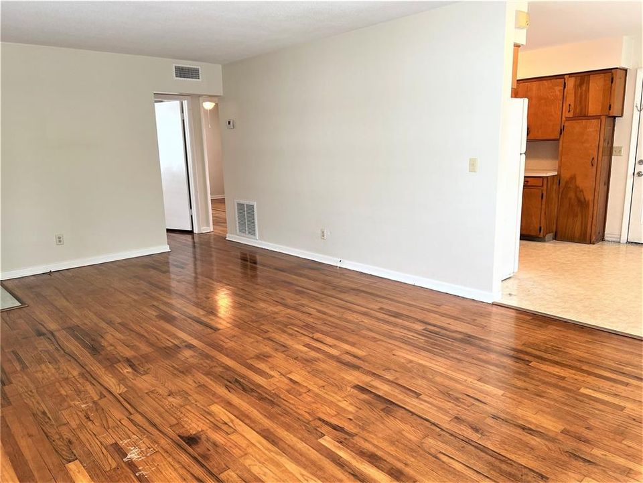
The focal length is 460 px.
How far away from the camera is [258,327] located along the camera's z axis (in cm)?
360

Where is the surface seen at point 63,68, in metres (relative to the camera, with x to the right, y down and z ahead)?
(-2.95, -1.97, 5.29)

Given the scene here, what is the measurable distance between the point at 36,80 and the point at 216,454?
4.88 metres

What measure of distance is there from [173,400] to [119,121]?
14.2ft

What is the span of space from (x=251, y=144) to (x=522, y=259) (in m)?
3.76

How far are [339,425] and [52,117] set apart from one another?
4921 mm

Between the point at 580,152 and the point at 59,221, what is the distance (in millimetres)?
6473

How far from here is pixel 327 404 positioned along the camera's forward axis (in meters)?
2.50

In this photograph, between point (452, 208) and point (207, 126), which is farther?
point (207, 126)

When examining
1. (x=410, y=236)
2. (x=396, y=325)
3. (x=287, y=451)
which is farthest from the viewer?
(x=410, y=236)

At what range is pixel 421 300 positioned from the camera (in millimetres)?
4109

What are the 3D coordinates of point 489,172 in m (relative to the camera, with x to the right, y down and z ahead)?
(1.39, -0.57, 3.84)

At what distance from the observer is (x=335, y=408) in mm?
2459

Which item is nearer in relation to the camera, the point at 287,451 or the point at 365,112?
the point at 287,451

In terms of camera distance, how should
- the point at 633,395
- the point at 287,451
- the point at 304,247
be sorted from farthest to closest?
the point at 304,247 → the point at 633,395 → the point at 287,451

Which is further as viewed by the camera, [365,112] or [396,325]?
[365,112]

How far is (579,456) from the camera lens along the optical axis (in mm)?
2033

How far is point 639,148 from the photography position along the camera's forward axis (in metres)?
5.89

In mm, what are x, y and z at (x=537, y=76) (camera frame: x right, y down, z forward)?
(2917, -2230, 6258)

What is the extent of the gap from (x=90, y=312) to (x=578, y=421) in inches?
146

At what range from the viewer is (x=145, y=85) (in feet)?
19.5

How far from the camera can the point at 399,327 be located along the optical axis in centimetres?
351

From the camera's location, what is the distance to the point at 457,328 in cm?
347
